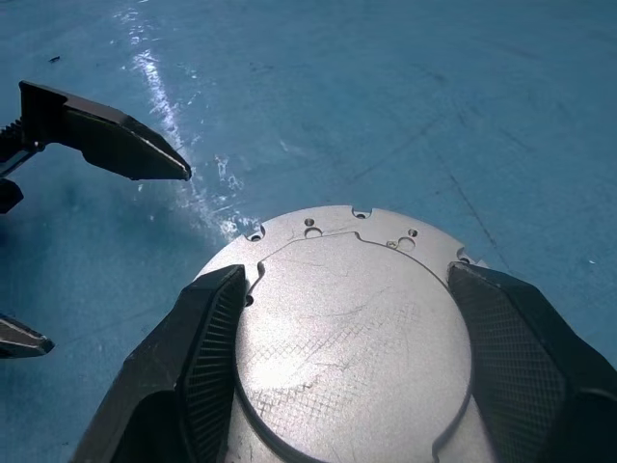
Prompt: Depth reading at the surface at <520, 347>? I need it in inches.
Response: Approximately 2.8 inches

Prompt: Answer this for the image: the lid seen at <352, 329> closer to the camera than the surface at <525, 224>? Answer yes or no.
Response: Yes

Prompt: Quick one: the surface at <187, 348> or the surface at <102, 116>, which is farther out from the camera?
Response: The surface at <102, 116>

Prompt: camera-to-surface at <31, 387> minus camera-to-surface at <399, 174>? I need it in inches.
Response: Approximately -2.8 inches

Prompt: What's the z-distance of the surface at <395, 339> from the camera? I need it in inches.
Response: Approximately 3.5 inches

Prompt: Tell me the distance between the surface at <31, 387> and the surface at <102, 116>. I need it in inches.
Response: Approximately 4.2 inches

